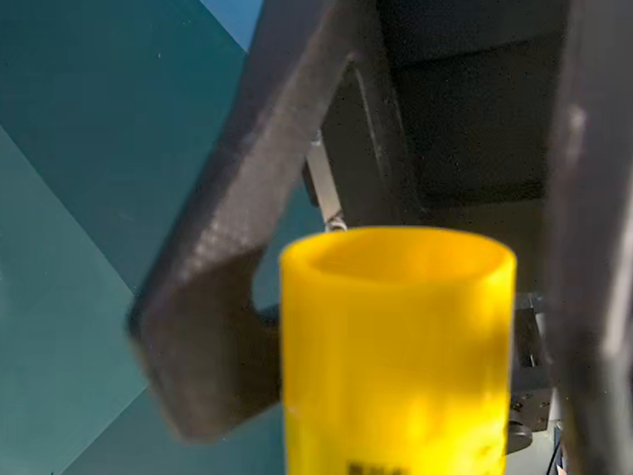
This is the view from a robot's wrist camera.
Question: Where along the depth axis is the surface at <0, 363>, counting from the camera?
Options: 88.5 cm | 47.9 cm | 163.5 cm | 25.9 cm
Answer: 25.9 cm

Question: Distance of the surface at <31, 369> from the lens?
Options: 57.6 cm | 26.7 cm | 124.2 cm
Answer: 26.7 cm

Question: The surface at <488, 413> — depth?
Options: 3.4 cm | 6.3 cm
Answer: 6.3 cm

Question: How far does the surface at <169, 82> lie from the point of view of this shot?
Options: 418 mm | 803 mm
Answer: 418 mm

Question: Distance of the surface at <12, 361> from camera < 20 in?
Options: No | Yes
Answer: Yes

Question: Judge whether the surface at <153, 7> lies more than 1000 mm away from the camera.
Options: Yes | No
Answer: No

